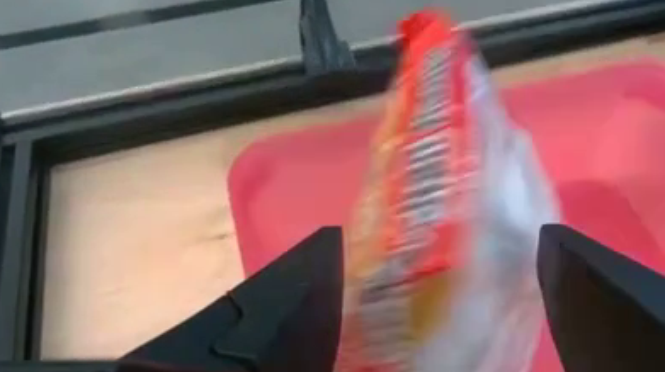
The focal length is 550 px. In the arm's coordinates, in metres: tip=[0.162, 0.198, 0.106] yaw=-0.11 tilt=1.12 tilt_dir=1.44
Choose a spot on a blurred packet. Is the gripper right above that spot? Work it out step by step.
Blurred packet: at (437, 184)
Where the gripper would land: (445, 285)
Error right in the image: about -0.001 m
Error up in the image: about 0.024 m
Image right, in the arm's axes = (cos(yaw), sin(yaw)) = (cos(-0.11), sin(-0.11)) = (0.994, -0.110)
Image up, in the arm's axes = (-sin(yaw), cos(yaw)) = (0.110, 0.994)
Move = error right * image right + error up * image up = -0.001 * (0.994, -0.110) + 0.024 * (0.110, 0.994) = (0.002, 0.024) m
New position = tip + move = (0.162, 0.198) + (0.002, 0.024) = (0.164, 0.222) m
Length of the move = sqrt(0.002^2 + 0.024^2) = 0.024 m
Lined up (within 0.02 m)? 0.024 >= 0.02, so no
